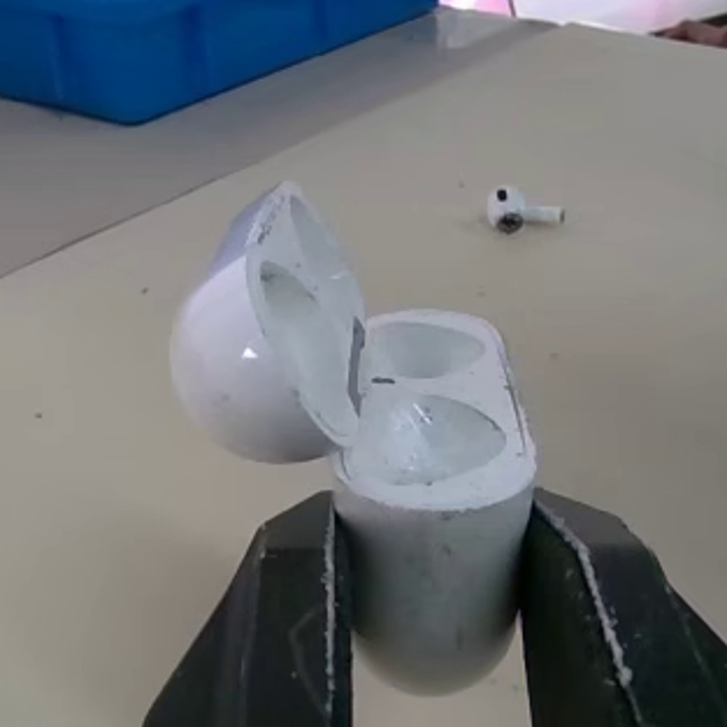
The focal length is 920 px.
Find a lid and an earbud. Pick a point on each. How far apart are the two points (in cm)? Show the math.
Lid: pixel (303, 284), depth ≈ 9.4 cm
Earbud: pixel (509, 210), depth ≈ 33.3 cm
Gap in the image plane ≈ 9.5 cm
Depth gap = 33.3 - 9.4 = 23.9 cm
Distance = √(gap in the image plane² + depth gap²) = √(9.5² + 23.9²) = 25.7 cm
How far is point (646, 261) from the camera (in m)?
0.320
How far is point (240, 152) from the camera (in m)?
0.404
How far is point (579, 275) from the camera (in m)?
0.310
